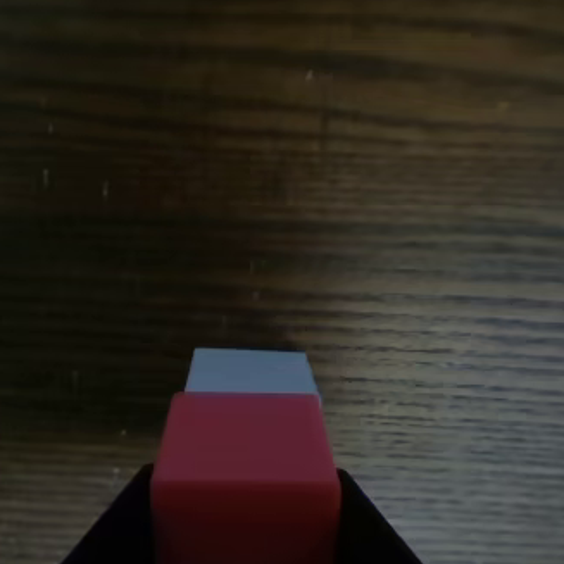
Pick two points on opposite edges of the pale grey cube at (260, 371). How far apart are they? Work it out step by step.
True span ≈ 2.5 cm
Edges: (190, 370), (311, 372)
Apparent span = √((311 − 190)² + (372 − 370)²) = 121 px
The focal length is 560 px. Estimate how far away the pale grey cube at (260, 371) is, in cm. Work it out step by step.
Depth = focal length × true span ÷ apparent span = 560 × 2.5 ÷ 121 = 11.6 cm
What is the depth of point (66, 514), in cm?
13.9
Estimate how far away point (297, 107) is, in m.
0.118
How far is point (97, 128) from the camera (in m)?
0.119
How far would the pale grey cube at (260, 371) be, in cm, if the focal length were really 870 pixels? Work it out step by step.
Depth = focal length × true span ÷ apparent span = 870 × 2.5 ÷ 121 = 18.0 cm
